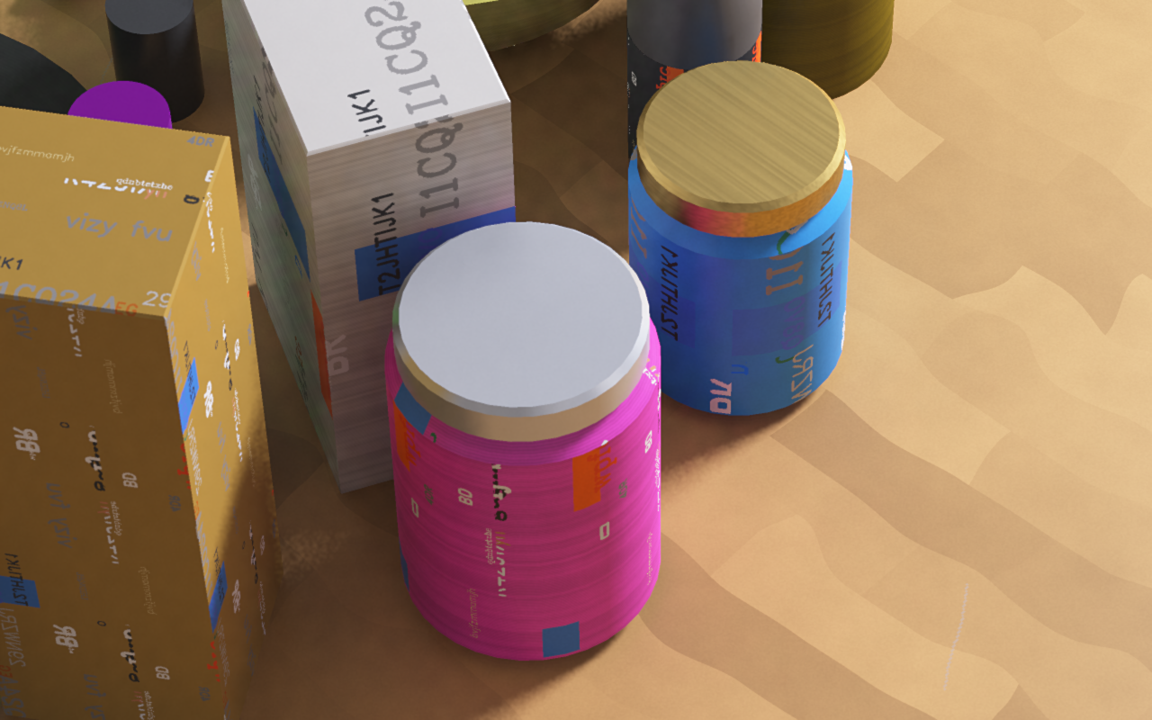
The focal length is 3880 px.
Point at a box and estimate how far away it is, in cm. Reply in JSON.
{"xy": [359, 184], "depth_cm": 112.3}
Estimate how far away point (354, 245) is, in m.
1.142
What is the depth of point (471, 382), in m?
1.099
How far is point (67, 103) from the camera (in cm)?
131.9
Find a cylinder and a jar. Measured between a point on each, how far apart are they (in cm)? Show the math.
Cylinder: pixel (158, 49), depth ≈ 130.5 cm
Jar: pixel (742, 234), depth ≈ 117.6 cm
Offset across the image ≈ 20.2 cm
Depth offset = 130.5 - 117.6 = 12.9 cm
Total distance = √(offset across the image² + depth offset²) = √(20.2² + 12.9²) = 24.0 cm
